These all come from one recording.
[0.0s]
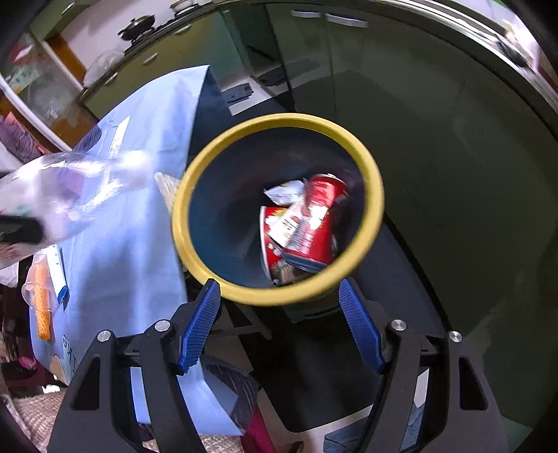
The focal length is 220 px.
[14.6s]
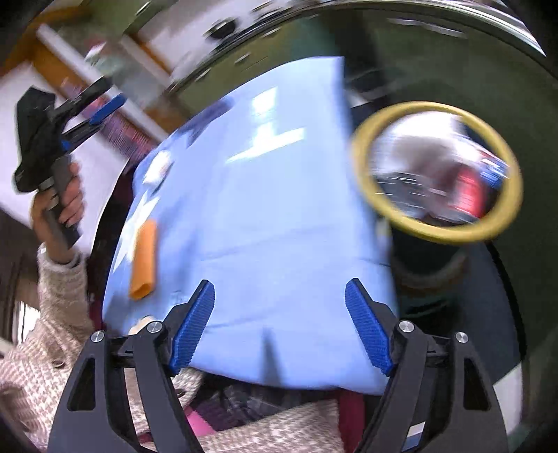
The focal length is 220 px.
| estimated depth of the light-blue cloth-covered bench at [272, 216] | 22cm |
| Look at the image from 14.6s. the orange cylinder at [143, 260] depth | 29cm |
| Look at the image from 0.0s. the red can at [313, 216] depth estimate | 24cm |
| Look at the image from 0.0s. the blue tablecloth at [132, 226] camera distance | 19cm |
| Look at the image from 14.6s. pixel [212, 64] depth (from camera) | 130cm |
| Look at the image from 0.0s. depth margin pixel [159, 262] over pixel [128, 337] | 13cm |
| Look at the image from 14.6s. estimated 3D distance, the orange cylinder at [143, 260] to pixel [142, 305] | 7cm |
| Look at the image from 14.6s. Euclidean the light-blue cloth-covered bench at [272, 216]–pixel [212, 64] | 178cm |
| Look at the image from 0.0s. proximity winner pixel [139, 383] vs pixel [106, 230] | Pixel [139, 383] |
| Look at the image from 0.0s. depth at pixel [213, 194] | 30cm |
